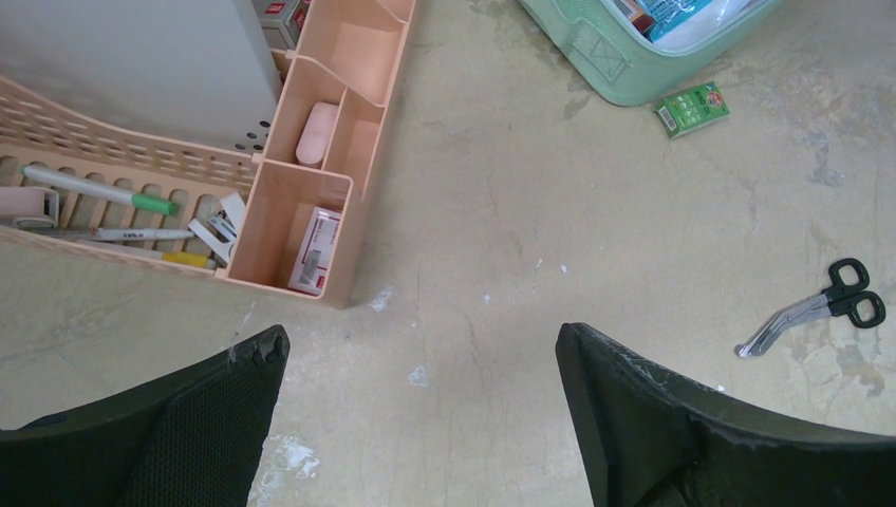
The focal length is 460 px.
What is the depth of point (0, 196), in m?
0.335
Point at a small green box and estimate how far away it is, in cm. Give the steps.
Location: (689, 110)
Edges: (662, 121), (722, 98)
Apparent size = √((722 - 662)² + (121 - 98)²) = 64 px
Actual size ≈ 5.9 cm
Depth = focal length × actual size / apparent size = 460 × 5.9 / 64 = 42.4 cm
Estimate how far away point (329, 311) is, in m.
0.369
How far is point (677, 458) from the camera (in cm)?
8.3
